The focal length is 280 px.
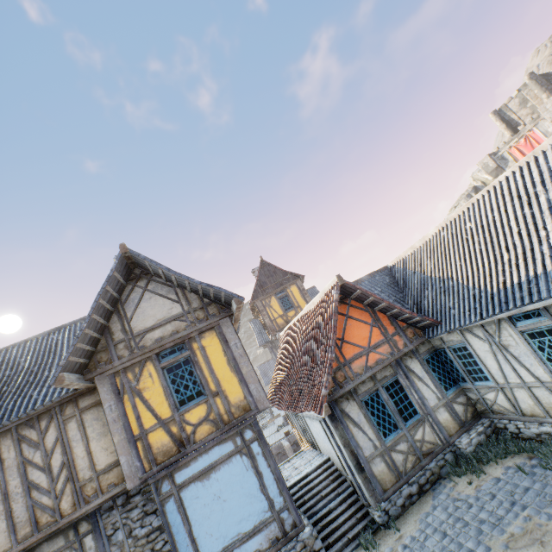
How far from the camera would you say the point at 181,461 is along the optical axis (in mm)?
7227

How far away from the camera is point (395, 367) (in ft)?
29.8

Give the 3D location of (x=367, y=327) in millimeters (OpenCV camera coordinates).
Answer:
(2969, 1659, 8922)

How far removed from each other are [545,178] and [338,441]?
8614mm

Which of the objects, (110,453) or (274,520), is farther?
(110,453)

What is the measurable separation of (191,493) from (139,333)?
4.47m

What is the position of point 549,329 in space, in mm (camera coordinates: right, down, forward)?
(6255, 1212, 6305)

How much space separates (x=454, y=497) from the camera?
7.01 meters

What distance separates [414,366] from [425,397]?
3.10 feet

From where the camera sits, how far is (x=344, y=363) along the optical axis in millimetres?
8281

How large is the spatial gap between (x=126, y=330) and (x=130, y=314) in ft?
1.66

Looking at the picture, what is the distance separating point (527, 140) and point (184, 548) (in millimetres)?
44497

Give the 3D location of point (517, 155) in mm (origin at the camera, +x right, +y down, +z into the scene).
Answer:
(28105, -13977, 32062)

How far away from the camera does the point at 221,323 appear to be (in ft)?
29.3

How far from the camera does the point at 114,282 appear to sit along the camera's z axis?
8.01 meters

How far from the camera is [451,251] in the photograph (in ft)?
29.8

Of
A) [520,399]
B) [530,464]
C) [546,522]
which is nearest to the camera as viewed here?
[546,522]

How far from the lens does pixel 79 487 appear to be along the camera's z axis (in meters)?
7.40

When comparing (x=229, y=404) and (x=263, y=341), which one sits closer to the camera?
(x=229, y=404)

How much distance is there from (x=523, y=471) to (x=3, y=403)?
45.2ft

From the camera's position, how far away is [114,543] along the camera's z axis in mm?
7551

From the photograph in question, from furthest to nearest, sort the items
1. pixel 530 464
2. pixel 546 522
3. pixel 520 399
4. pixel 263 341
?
pixel 263 341, pixel 520 399, pixel 530 464, pixel 546 522

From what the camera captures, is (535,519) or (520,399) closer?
(535,519)
